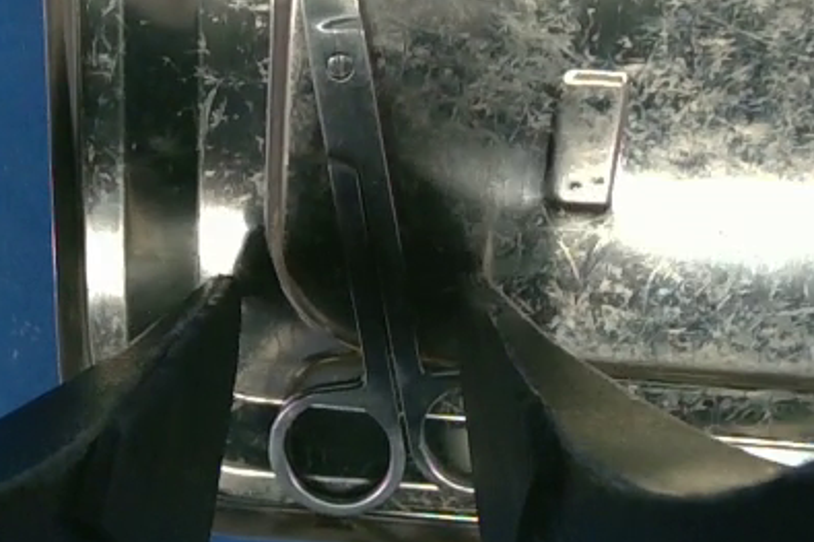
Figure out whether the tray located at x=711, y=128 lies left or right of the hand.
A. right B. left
A
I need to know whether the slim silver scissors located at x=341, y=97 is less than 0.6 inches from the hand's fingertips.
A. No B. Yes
A
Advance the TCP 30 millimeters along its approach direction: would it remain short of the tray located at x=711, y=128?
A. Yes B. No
B
